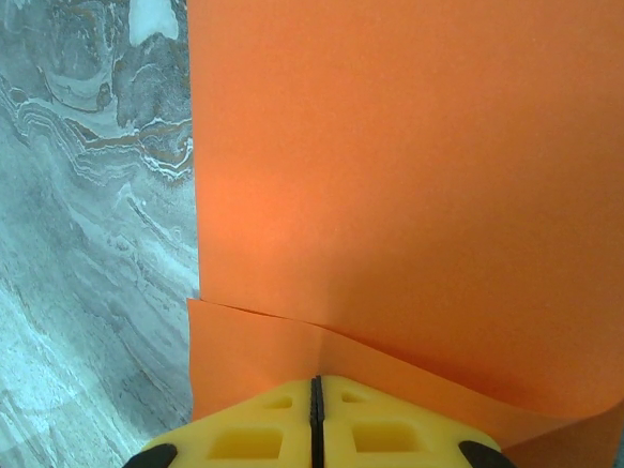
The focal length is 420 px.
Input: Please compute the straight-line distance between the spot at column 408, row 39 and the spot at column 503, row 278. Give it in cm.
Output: I get 4.2 centimetres.
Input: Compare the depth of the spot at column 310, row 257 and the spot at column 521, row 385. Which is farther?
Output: It would be the spot at column 310, row 257.
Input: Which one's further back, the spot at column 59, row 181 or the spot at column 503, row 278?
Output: The spot at column 59, row 181 is further.
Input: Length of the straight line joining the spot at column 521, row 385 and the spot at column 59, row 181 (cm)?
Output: Roughly 16.4 centimetres.
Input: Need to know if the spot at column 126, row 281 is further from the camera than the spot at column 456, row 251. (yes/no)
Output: yes
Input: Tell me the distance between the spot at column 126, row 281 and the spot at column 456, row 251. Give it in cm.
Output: About 11.2 centimetres apart.
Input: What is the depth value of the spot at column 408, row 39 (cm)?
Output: Somewhere near 6.8 centimetres.
